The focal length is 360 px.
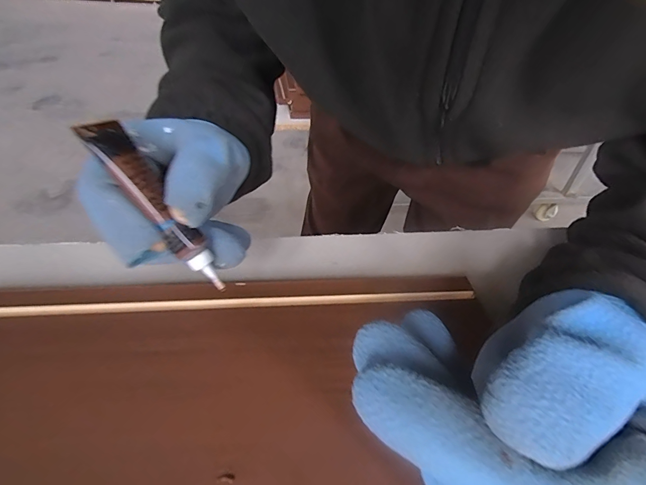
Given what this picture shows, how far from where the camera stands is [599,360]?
9.7 centimetres

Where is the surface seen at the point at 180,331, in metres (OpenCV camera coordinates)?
(-0.080, 0.050, 0.202)

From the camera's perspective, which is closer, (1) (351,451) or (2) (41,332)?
(1) (351,451)

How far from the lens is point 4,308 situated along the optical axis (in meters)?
0.206

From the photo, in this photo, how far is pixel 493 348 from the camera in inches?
6.34

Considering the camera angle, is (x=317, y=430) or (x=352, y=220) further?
(x=352, y=220)

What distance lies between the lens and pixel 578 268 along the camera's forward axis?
193 millimetres

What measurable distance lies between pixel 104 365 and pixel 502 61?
261 mm

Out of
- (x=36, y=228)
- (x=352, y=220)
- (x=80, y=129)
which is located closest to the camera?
(x=80, y=129)

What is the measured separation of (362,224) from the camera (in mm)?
708

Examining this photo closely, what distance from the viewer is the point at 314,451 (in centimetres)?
15.8

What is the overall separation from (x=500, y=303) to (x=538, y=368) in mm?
170

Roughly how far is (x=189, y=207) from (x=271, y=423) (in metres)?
0.111

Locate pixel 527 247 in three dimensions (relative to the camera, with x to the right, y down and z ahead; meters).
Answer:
(0.173, 0.004, 0.305)

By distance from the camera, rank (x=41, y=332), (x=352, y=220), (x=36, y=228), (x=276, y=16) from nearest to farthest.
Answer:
(x=41, y=332) → (x=276, y=16) → (x=352, y=220) → (x=36, y=228)

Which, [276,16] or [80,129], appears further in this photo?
[276,16]

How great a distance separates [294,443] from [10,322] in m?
0.173

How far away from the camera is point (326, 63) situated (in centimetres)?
23.9

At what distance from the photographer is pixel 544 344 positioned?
9.9cm

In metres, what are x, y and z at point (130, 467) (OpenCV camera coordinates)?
(-0.079, 0.093, 0.149)

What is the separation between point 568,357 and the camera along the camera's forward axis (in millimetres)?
97

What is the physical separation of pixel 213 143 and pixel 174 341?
10.9 centimetres

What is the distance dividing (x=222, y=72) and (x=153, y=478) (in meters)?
0.250
